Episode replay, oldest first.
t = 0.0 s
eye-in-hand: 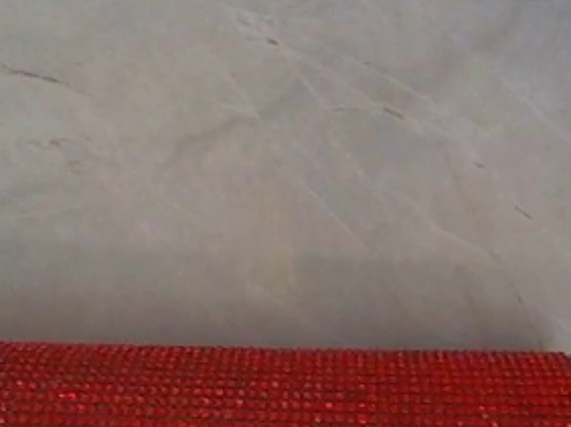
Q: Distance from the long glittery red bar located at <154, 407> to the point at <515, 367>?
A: approx. 77 mm
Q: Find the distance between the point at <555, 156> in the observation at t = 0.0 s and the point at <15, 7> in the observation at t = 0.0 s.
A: approx. 130 mm
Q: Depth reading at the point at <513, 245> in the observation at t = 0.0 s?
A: approx. 187 mm
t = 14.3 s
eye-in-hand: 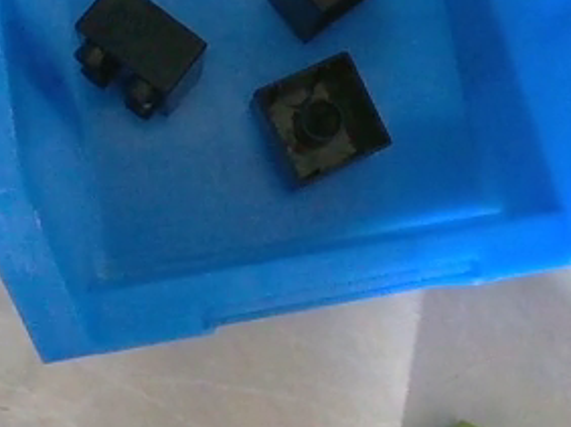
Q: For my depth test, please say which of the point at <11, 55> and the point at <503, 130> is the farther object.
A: the point at <503, 130>
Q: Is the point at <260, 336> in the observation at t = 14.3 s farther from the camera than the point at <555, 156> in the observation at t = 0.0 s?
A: yes
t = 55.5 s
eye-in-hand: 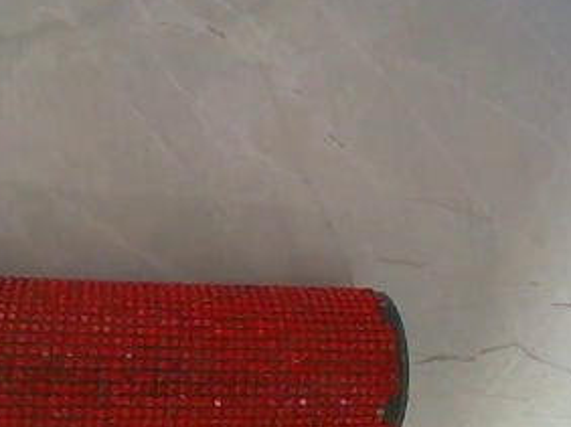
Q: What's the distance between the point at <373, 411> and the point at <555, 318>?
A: approx. 74 mm
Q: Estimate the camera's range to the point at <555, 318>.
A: approx. 216 mm
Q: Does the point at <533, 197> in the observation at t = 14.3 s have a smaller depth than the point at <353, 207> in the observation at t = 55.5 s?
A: no
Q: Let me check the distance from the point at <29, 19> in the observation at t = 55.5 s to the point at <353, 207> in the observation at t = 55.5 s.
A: approx. 87 mm
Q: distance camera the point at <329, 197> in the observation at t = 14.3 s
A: approx. 258 mm
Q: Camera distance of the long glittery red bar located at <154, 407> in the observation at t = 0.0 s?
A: approx. 167 mm
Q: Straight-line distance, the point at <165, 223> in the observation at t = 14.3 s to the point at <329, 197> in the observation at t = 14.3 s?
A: approx. 53 mm
